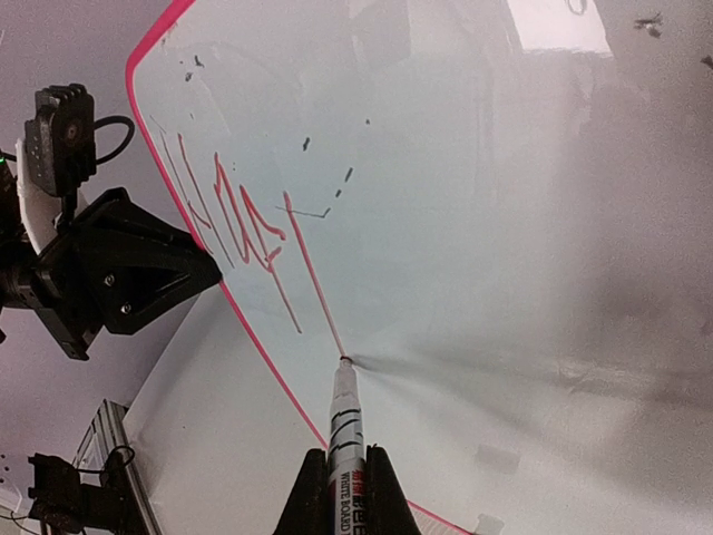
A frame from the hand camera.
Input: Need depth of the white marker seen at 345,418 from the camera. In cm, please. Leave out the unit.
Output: 10.7
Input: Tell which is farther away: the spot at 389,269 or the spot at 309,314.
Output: spot at 309,314
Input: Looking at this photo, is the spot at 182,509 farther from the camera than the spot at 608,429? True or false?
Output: True
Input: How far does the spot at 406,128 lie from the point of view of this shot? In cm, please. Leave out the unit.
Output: 6.8
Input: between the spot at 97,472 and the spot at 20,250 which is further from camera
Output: spot at 97,472
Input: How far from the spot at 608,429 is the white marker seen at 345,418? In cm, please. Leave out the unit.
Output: 7.3
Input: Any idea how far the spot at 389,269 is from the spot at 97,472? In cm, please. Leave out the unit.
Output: 59.6
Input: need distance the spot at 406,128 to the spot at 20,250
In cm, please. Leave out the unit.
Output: 25.9
